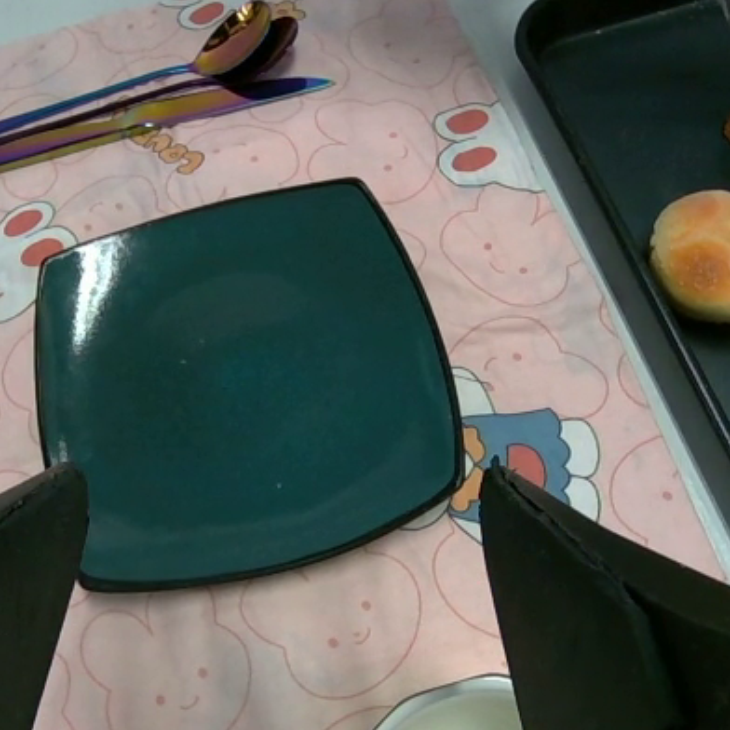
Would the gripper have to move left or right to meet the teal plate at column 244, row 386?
left
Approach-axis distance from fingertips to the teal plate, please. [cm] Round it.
13
